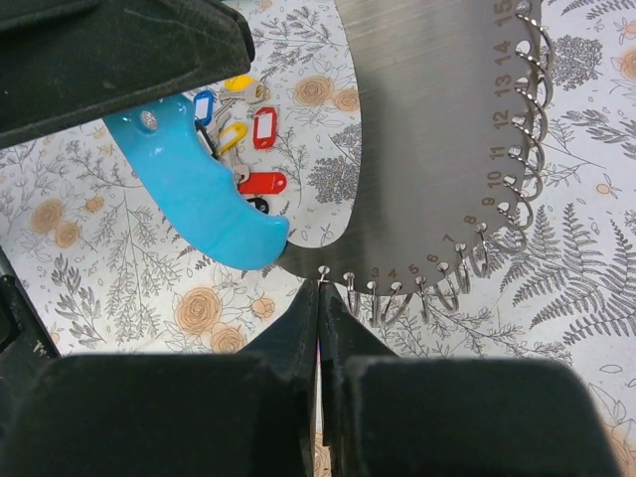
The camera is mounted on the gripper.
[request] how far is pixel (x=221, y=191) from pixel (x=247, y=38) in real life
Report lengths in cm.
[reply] roughly 4.4cm
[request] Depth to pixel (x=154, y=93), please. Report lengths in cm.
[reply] Roughly 10.0cm.
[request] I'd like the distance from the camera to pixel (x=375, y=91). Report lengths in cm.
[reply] 11.0cm or so.
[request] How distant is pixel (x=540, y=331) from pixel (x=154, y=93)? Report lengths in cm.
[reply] ~26.8cm
